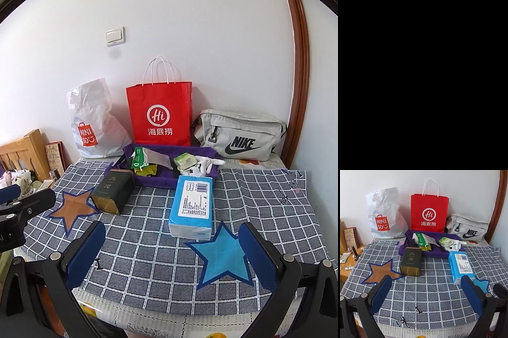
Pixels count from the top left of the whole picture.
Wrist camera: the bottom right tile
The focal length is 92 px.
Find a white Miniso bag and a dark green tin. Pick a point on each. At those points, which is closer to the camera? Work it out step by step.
White Miniso bag: pixel (386, 214), depth: about 43.7 cm
Dark green tin: pixel (411, 262), depth: about 36.0 cm
Depths: 36.0 < 43.7
Closer to the camera: dark green tin
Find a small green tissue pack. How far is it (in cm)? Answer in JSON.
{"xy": [444, 241], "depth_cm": 52.6}
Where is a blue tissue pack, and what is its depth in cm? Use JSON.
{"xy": [462, 265], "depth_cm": 37.6}
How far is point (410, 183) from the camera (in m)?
0.50
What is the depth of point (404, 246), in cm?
46.5
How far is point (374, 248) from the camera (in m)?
0.48
